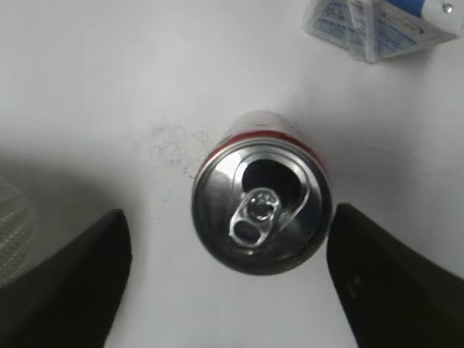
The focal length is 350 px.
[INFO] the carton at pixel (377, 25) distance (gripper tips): 0.136 m
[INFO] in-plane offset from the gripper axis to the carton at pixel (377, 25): right by 0.077 m, up by 0.061 m
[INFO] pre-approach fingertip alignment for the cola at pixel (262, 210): right by 0.013 m, up by 0.000 m
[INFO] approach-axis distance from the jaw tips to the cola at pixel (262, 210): 0.015 m
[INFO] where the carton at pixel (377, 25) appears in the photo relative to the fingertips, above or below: above
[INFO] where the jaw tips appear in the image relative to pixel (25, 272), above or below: above
